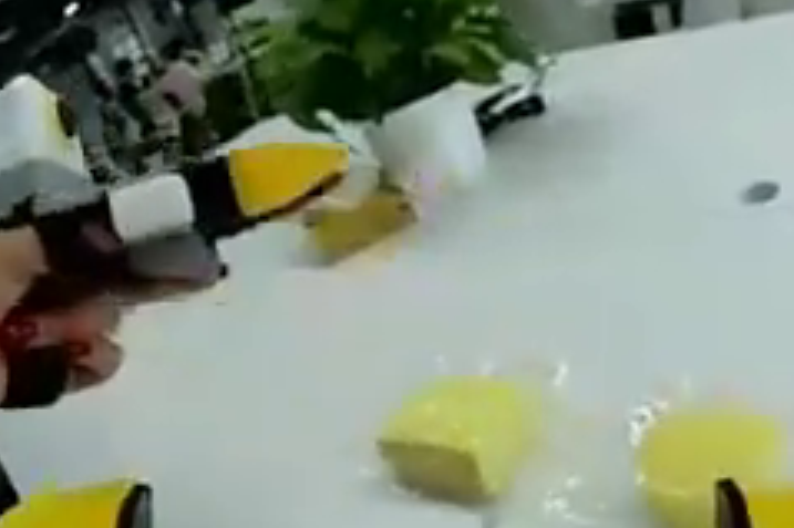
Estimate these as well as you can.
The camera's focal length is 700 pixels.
The yellow silicone block at (463,436) has a width of 10.0 centimetres.
As the crow flies, the white pot at (433,147) to the yellow silicone block at (463,436) is 52.9 centimetres.
